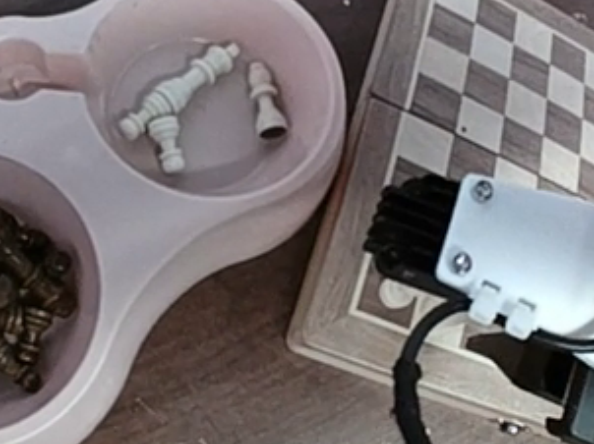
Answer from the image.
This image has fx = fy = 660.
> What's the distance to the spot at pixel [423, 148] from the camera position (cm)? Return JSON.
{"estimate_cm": 36.4}
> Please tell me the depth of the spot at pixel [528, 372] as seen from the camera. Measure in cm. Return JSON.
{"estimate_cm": 23.0}
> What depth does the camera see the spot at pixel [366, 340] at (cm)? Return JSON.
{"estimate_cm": 32.2}
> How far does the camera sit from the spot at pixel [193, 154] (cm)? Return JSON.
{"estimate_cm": 33.9}
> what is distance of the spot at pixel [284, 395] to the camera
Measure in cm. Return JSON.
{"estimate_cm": 32.7}
